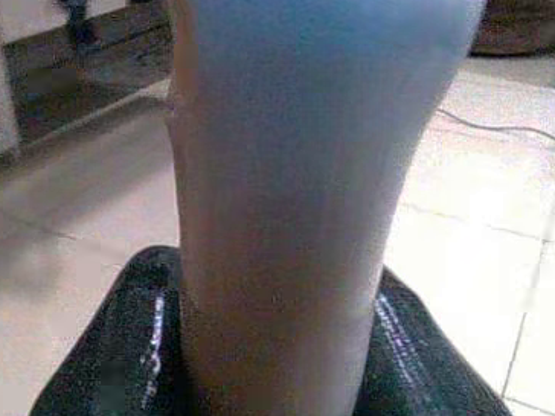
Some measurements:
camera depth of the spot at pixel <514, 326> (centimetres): 108
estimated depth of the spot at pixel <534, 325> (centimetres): 108
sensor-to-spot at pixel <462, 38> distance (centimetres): 6
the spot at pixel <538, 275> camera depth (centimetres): 120
